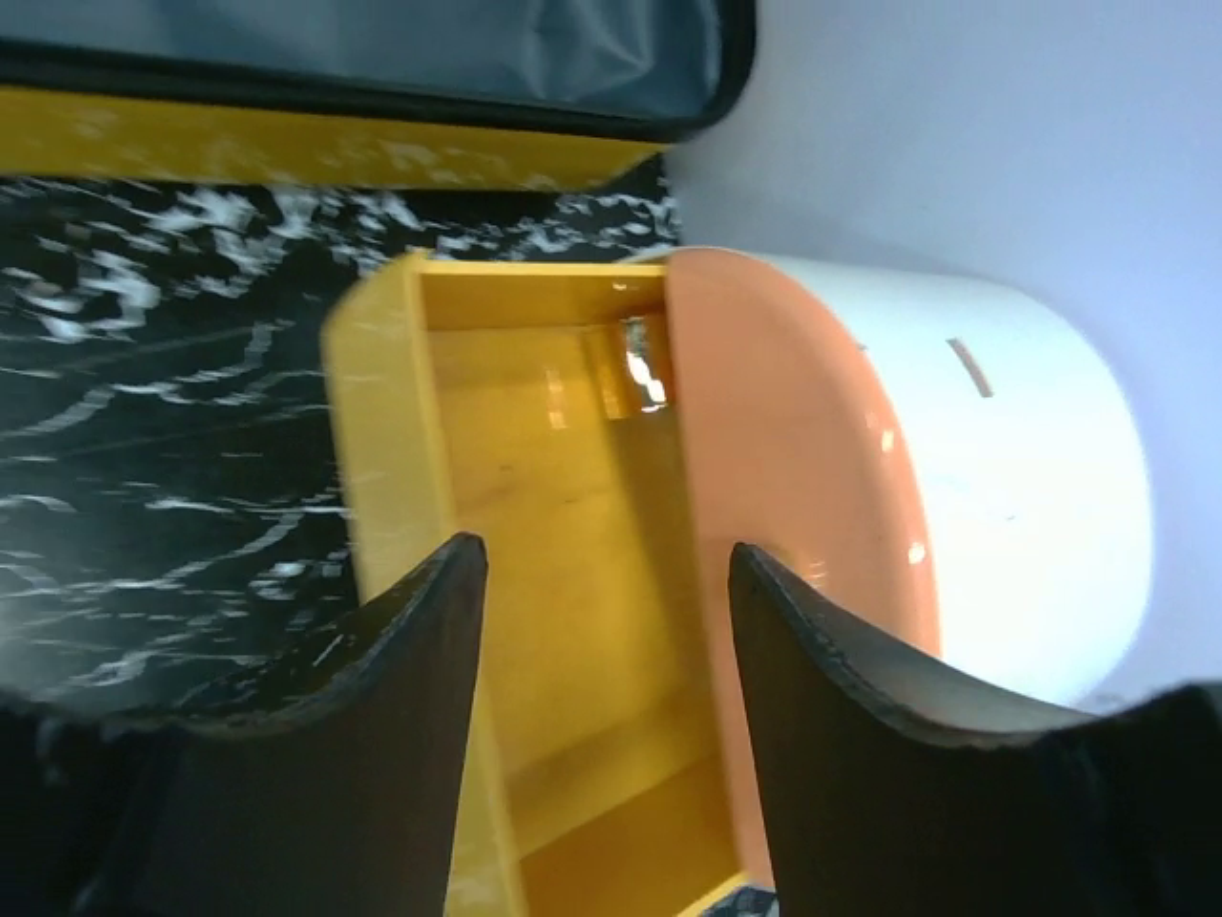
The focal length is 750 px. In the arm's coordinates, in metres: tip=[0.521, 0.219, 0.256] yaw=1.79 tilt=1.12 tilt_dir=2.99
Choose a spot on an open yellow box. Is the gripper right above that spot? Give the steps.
Open yellow box: pixel (554, 516)
Going straight down, the gripper lands at: (302, 562)
Offset right in the image: about 0.076 m
Offset up in the image: about 0.018 m
Image right, in the arm's axes = (cos(yaw), sin(yaw)) = (cos(1.79), sin(1.79)) = (-0.217, 0.976)
Image up, in the arm's axes = (-sin(yaw), cos(yaw)) = (-0.976, -0.217)
Move = offset right * image right + offset up * image up = 0.076 * (-0.217, 0.976) + 0.018 * (-0.976, -0.217) = (-0.034, 0.070) m
Goal = tip + move = (0.521, 0.219) + (-0.034, 0.070) = (0.487, 0.289) m
Length of the move = sqrt((-0.034)^2 + 0.070^2) = 0.078 m
Lined up (within 0.02 m)? 0.078 >= 0.02, so no
